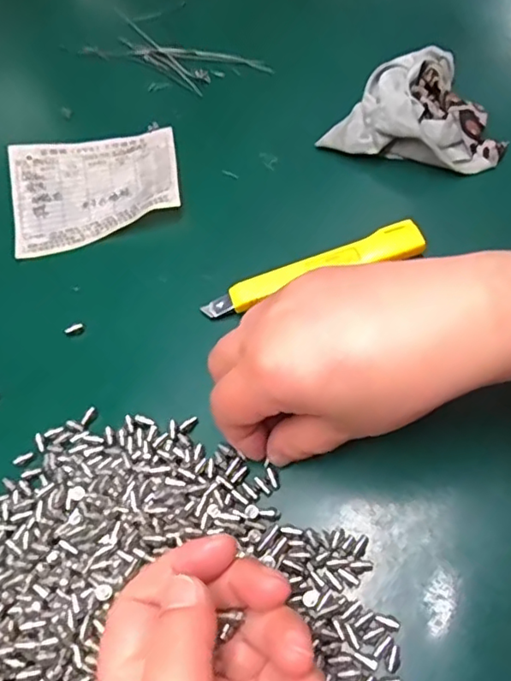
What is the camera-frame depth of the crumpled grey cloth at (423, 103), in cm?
38.5
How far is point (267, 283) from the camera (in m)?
0.325
